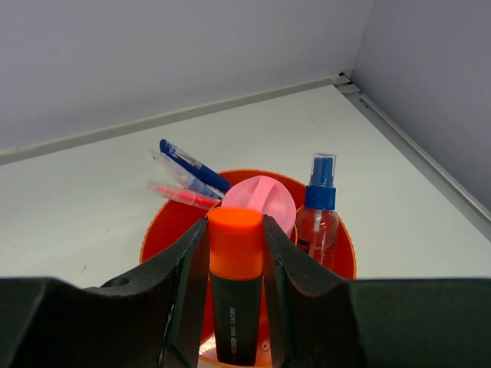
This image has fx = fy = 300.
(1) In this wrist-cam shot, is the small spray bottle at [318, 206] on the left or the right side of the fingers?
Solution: right
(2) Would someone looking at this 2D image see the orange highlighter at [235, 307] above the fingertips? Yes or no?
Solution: no
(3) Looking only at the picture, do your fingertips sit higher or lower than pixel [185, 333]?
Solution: higher
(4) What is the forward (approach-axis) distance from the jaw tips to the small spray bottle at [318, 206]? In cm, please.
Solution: approx. 4.7 cm
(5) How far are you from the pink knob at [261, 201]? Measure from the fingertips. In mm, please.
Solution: approx. 19 mm
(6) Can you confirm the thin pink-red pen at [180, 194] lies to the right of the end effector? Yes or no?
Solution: no
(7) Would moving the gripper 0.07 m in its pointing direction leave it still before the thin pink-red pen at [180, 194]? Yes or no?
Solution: no
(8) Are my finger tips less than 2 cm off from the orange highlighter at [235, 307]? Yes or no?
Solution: no
